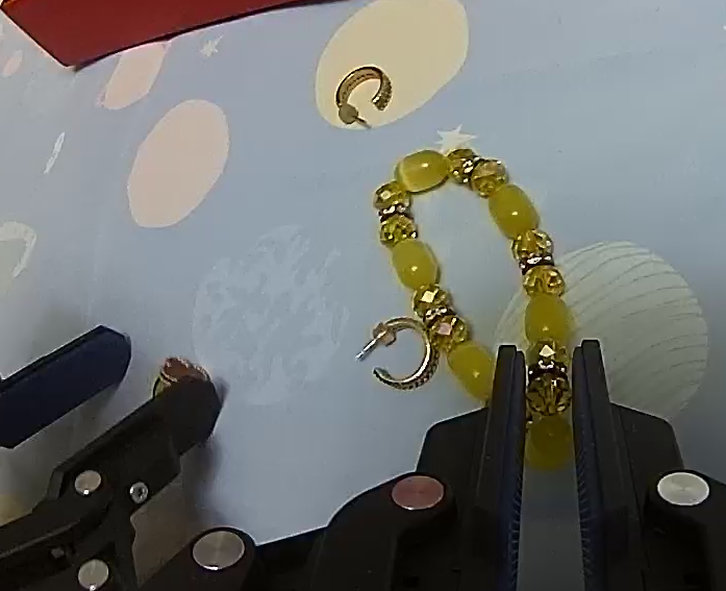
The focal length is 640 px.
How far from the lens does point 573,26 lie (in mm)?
164

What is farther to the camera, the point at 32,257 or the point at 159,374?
the point at 32,257

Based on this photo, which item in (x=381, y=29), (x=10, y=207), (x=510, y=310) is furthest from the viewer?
(x=10, y=207)

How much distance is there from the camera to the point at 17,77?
1.046ft

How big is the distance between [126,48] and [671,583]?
0.910 feet

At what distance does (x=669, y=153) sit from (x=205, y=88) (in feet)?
0.53

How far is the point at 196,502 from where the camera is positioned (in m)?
0.18

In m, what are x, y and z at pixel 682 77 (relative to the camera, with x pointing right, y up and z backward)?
(0.080, 0.056, -0.144)

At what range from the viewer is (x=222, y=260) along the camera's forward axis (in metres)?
0.20

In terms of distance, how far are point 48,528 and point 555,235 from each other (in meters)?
0.14

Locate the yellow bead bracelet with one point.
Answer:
(475, 279)

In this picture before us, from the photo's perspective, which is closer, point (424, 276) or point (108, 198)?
point (424, 276)

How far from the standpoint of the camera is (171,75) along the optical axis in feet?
0.78

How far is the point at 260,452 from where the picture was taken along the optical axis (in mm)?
171

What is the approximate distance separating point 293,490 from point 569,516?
7.1cm

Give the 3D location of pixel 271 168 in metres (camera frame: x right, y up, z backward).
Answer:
(-0.029, 0.038, -0.197)

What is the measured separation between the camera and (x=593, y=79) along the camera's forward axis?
156 millimetres

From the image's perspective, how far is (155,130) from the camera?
0.23m
